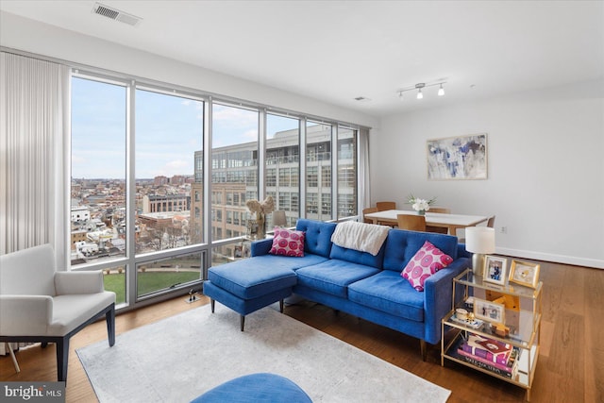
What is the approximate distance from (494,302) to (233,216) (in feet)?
10.6

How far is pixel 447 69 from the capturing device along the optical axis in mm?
3930

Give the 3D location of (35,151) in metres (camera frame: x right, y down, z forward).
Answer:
(-2.34, -0.44, 2.63)

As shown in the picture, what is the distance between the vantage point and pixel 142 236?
3.46 meters

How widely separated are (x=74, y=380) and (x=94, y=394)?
0.87 ft

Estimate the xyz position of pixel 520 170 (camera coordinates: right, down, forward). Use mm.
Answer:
(3764, -537, 5152)

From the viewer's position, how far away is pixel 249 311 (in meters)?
2.66

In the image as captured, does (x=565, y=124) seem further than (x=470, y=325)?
Yes

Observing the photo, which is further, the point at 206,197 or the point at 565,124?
the point at 565,124

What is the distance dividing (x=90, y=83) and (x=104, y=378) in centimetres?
277

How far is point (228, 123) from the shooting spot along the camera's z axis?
13.9 ft

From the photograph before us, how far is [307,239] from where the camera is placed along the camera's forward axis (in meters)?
3.77

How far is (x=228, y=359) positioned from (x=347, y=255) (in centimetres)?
160

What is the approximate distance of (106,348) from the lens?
2.45m

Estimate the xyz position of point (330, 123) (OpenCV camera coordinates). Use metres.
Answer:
(0.56, -1.53, 5.83)

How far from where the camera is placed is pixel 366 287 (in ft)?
8.41

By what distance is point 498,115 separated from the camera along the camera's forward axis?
17.4 ft

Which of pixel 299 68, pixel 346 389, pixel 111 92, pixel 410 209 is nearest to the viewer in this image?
pixel 346 389

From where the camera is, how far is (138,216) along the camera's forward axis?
3408mm

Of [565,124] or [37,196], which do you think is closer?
[37,196]

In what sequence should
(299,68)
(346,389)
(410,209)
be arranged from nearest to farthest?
(346,389), (299,68), (410,209)

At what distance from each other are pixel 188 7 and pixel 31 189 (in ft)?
6.80

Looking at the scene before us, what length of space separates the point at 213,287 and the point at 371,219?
10.0ft
